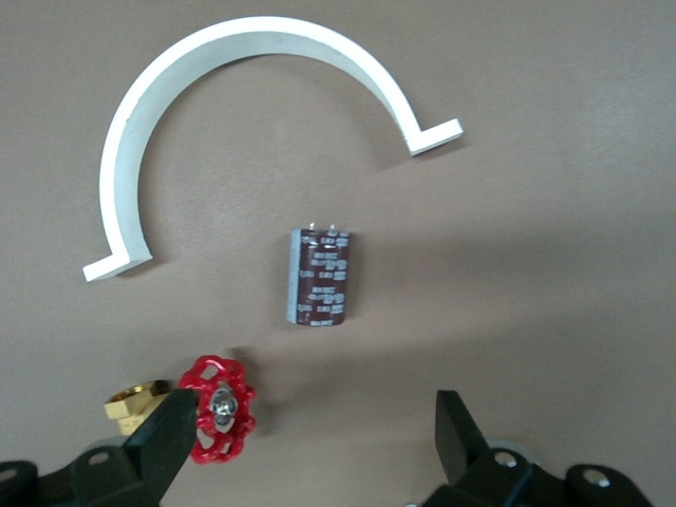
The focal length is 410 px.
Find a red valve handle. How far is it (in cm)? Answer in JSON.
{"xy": [228, 369], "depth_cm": 20.8}
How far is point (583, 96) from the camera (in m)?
0.21
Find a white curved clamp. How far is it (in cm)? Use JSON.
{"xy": [219, 44], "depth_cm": 19.8}
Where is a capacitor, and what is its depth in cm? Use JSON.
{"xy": [318, 264], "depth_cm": 19.2}
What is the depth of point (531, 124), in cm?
21.2
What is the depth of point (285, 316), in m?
0.23
